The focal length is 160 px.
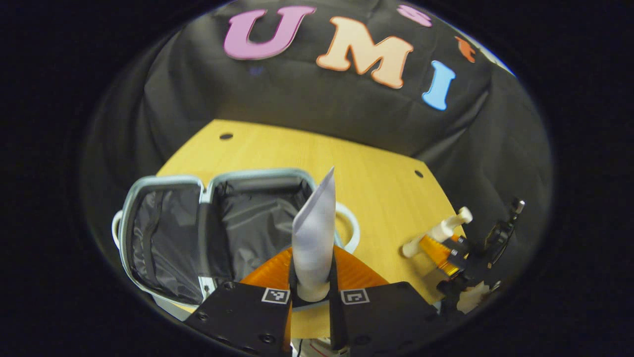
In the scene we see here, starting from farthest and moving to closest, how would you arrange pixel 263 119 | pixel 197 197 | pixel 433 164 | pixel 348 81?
pixel 433 164 > pixel 263 119 > pixel 348 81 > pixel 197 197

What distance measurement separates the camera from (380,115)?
1.858ft

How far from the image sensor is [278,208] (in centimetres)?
34.0

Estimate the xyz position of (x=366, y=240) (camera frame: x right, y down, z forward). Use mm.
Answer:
(117, 157, 338)

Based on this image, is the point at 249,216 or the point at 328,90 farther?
the point at 328,90

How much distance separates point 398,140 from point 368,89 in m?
0.32

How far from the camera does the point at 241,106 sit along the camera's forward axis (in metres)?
0.52

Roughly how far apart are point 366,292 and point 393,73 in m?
0.69

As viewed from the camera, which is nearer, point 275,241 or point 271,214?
point 275,241

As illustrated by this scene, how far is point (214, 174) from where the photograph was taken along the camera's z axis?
366mm

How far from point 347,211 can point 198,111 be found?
29.91 inches

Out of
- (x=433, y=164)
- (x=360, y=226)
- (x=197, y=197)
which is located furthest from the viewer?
(x=433, y=164)

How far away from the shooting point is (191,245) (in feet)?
0.59

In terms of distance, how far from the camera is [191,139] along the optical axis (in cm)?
44.9

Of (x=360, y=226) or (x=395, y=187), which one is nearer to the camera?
(x=360, y=226)

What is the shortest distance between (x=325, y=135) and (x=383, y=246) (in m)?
0.54

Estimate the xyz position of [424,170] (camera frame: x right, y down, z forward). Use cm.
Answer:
(59.4, -7.3, 73.0)

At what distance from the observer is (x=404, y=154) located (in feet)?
2.40

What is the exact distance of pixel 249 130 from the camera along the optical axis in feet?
1.90

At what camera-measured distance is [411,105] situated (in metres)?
0.52

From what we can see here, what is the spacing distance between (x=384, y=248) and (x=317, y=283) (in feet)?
1.00

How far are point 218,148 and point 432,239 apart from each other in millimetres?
658

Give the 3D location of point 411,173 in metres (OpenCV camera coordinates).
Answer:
(0.441, -0.047, 0.651)
